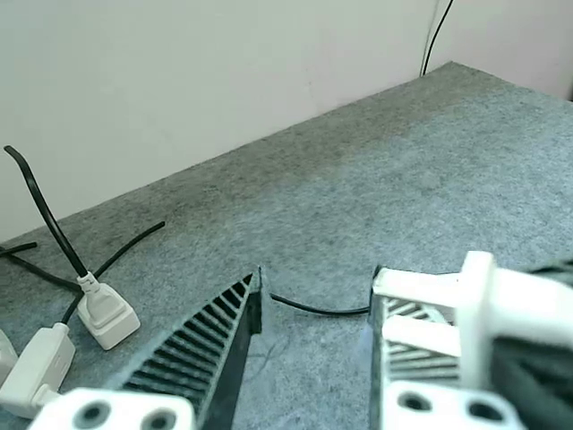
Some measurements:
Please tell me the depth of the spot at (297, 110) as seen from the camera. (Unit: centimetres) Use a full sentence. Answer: The camera is separated from the spot at (297, 110) by 51.6 cm.
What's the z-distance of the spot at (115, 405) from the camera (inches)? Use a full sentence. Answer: Along the camera's viewing axis, the spot at (115, 405) is 2.8 in out.
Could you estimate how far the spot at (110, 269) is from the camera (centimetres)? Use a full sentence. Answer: The z-distance from the camera to the spot at (110, 269) is 35.4 cm.
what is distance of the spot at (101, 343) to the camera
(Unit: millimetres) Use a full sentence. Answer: The spot at (101, 343) appears at a camera distance of 284 mm.
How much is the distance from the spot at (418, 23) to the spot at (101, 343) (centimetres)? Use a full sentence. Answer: The segment joining the spot at (418, 23) and the spot at (101, 343) has a length of 53.1 cm.
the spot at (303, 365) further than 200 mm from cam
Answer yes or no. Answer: Yes
